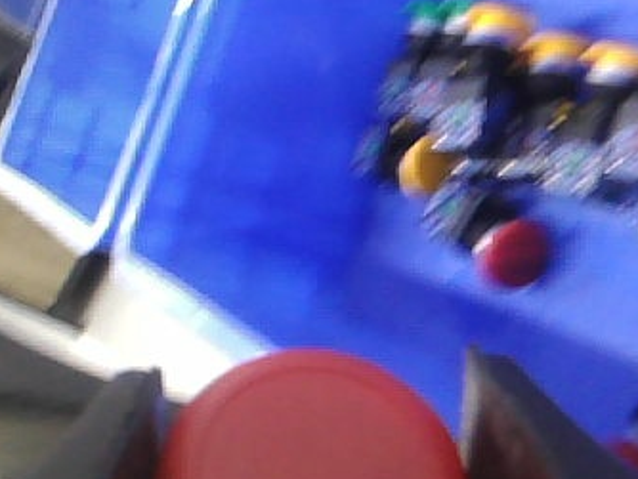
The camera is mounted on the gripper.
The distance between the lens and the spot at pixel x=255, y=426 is 11.4 cm.
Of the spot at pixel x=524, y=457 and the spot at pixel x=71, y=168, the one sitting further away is the spot at pixel x=71, y=168.
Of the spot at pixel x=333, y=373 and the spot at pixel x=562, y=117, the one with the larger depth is the spot at pixel x=562, y=117.
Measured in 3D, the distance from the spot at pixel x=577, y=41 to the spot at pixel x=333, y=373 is 42.3 cm.
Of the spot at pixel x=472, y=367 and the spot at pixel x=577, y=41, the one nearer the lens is the spot at pixel x=472, y=367.
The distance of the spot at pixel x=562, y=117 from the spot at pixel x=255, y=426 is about 40.4 cm.
